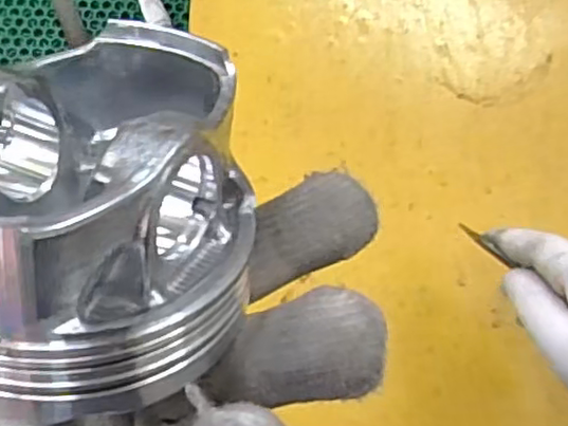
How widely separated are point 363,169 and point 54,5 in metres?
0.35

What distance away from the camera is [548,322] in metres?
0.38

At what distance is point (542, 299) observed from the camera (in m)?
0.38

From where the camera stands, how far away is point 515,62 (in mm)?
515

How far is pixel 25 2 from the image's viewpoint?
614 millimetres

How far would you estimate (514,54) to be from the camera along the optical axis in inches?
20.31

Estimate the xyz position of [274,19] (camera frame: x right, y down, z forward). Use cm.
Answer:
(-0.8, -13.9, 48.1)

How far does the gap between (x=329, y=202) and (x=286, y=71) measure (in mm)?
321

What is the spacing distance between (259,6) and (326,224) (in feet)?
1.14

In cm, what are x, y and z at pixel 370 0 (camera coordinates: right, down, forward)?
(6.1, -15.6, 50.0)

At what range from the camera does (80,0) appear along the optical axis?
627 millimetres

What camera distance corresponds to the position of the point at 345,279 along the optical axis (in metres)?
0.46

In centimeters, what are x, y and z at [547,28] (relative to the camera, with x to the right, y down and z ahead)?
(19.1, -13.8, 52.4)

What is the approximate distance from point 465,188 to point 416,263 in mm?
66

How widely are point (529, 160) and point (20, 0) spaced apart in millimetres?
465

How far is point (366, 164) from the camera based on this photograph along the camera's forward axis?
0.48 metres

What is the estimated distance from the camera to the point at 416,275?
467 mm
